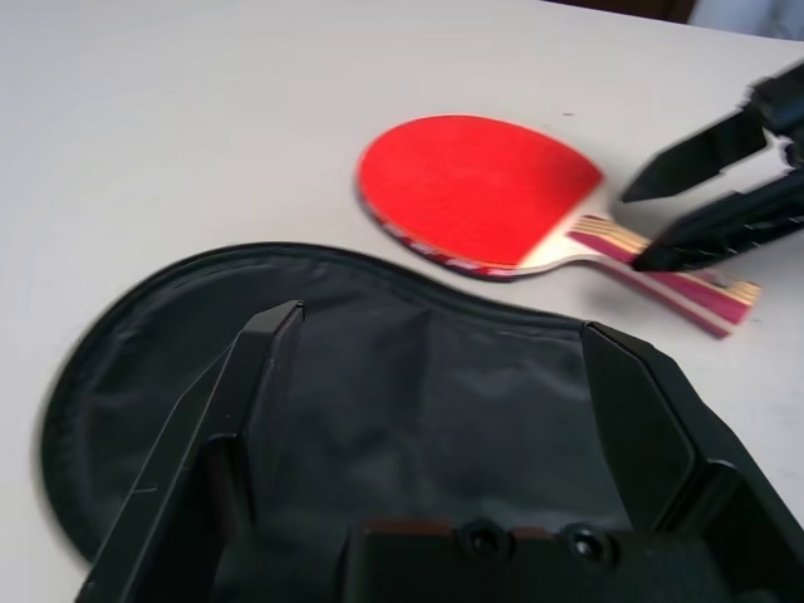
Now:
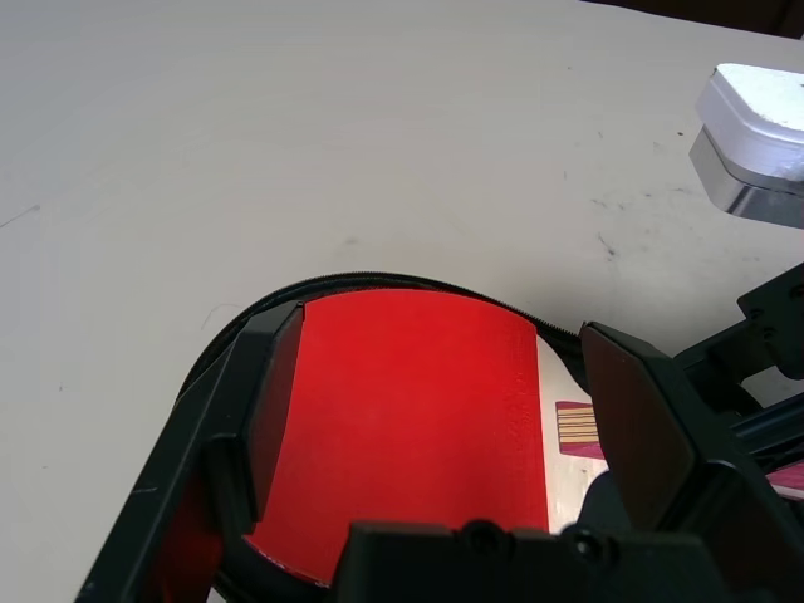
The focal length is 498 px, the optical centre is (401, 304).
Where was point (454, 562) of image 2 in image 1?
on the gripper
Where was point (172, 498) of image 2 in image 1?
on the gripper
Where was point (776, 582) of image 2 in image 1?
on the gripper
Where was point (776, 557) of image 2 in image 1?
on the gripper
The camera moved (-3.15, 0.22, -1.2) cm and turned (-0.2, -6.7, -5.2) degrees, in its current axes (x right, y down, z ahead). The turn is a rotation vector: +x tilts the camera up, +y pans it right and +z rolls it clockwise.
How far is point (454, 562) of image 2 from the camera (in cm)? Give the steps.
Match in image 1: it moves with the camera, so can't triangulate
Estimated depth ≈ 5.7 cm
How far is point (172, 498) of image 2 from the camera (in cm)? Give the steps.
Match in image 1: it moves with the camera, so can't triangulate
Estimated depth ≈ 6.8 cm
